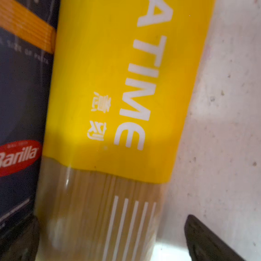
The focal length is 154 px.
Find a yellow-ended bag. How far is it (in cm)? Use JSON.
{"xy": [113, 95], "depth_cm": 7.9}
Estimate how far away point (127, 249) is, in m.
0.09
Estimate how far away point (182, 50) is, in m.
0.08
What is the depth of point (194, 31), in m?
0.08
